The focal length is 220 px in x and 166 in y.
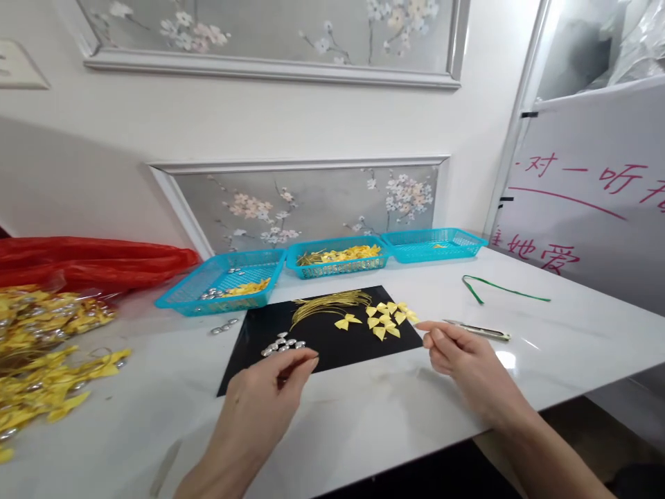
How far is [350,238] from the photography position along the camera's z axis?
29.04 inches

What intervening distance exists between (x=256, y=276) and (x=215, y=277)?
115mm

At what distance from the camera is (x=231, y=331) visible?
430 mm

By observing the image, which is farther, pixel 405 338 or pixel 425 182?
pixel 425 182

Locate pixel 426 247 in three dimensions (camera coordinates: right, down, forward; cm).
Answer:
(30.9, -1.0, 68.6)

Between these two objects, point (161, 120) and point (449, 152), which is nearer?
point (161, 120)

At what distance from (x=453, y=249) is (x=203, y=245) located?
0.748 metres

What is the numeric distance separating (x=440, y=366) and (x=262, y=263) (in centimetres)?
59.0

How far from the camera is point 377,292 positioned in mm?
482

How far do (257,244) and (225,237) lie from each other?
0.087 m

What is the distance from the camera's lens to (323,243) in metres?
0.738

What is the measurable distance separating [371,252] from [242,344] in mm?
414

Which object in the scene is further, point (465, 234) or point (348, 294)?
point (465, 234)

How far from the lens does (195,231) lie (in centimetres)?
66.1

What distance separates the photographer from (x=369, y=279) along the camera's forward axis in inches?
21.60

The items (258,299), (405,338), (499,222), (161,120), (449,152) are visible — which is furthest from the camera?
(499,222)

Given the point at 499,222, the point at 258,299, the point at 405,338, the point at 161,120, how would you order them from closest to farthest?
1. the point at 405,338
2. the point at 258,299
3. the point at 161,120
4. the point at 499,222

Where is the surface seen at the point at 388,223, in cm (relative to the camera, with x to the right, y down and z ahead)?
(19.0, -11.6, 72.7)

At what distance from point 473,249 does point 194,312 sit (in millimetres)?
756

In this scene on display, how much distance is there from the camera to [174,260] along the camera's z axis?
1.995ft

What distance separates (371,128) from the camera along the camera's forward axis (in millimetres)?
570

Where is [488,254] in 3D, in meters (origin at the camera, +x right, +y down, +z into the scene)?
(0.480, 0.021, 0.613)

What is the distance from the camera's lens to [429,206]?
71.4 cm
